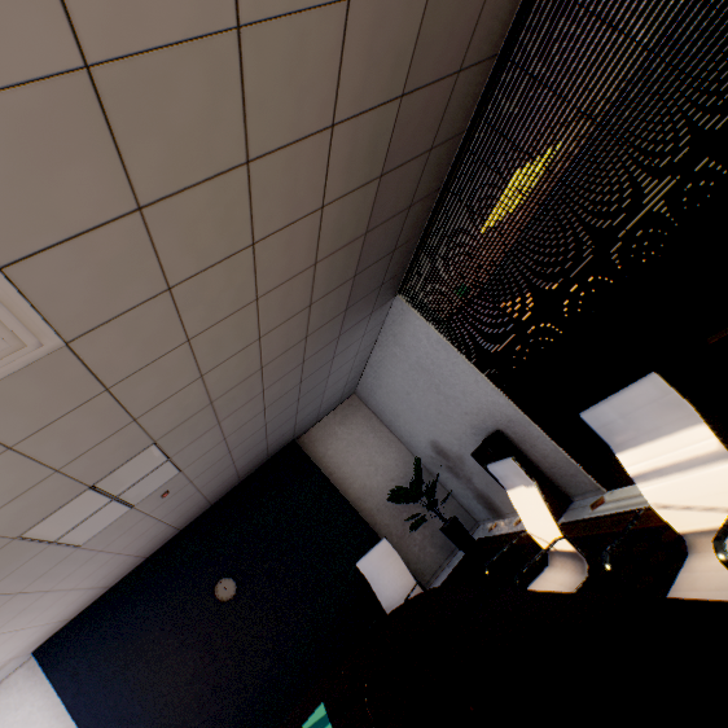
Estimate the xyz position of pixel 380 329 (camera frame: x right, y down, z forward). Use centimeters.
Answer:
(20, -44, 544)

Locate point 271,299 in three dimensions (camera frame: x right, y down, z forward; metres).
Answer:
(-0.63, -0.43, 2.82)

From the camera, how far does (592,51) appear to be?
2.32 meters

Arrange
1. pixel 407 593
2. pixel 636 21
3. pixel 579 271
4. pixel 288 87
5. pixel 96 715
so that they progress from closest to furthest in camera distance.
pixel 288 87
pixel 636 21
pixel 579 271
pixel 407 593
pixel 96 715

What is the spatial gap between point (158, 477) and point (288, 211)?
8.96ft

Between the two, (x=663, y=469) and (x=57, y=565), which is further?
(x=57, y=565)

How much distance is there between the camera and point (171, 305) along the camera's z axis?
6.95ft

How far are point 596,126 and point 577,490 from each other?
138 inches

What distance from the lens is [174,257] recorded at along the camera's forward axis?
1894 millimetres

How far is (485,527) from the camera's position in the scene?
6.34 m

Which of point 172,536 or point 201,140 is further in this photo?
point 172,536

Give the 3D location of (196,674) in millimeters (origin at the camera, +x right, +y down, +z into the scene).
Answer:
(-2075, 3832, 4998)

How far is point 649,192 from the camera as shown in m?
2.49

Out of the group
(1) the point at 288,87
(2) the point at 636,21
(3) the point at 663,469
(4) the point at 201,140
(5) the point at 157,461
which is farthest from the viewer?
(5) the point at 157,461

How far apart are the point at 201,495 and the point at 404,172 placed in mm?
4359

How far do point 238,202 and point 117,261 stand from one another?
1.96ft

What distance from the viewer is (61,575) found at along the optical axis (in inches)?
146

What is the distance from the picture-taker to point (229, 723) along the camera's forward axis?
485 cm

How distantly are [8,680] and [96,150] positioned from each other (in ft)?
21.6

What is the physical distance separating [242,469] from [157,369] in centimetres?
353

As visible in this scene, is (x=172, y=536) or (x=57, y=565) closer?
(x=57, y=565)

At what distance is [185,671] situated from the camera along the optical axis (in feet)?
16.4

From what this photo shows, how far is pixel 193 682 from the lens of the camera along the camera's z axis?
16.3 feet
